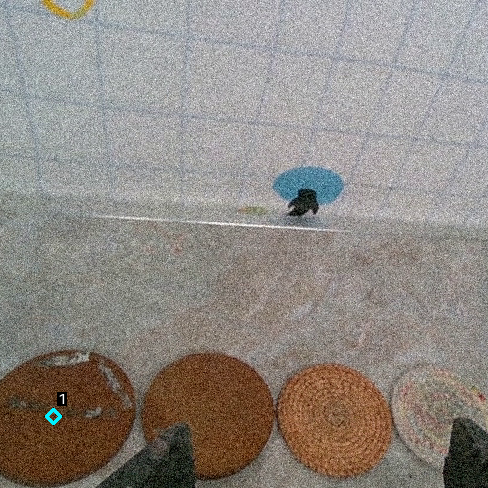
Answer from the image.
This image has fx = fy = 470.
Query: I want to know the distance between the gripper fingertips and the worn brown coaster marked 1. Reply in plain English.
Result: 33.4 centimetres, roughly.
